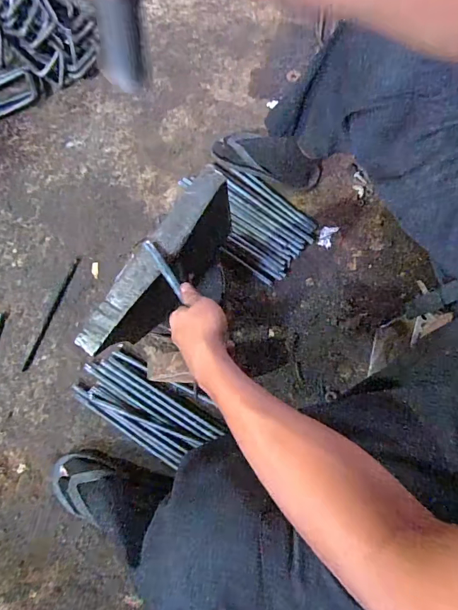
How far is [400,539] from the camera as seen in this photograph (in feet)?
0.736

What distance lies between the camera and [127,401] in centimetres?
81.8

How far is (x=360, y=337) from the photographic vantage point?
2.853ft

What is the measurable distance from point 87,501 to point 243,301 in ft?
1.611

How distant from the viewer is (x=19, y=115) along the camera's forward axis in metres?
1.107

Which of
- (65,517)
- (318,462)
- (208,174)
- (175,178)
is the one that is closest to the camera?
(318,462)

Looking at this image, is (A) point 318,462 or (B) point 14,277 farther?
(B) point 14,277

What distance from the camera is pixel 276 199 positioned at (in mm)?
962

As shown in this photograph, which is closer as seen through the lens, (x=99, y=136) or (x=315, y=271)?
(x=315, y=271)

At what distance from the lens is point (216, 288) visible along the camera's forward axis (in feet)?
2.921

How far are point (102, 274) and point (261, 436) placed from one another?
715mm

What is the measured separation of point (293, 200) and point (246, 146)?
0.561ft

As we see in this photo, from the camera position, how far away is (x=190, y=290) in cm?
49.6

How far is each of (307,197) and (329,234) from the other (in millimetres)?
107

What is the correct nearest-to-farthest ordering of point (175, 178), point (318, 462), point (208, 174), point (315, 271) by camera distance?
point (318, 462) < point (208, 174) < point (315, 271) < point (175, 178)

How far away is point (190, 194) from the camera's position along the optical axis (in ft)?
1.846

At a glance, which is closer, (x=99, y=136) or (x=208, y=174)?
(x=208, y=174)

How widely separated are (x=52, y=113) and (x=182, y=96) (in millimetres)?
362

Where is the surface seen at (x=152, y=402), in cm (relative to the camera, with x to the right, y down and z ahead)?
(-15.4, 19.9, 81.2)

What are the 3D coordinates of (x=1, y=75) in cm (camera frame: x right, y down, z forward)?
(-65.1, -65.7, 114.9)

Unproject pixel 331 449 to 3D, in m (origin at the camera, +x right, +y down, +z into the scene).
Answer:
(0.076, 0.107, 0.298)

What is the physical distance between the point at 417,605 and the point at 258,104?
110.5 centimetres

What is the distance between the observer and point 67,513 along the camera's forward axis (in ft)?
2.548
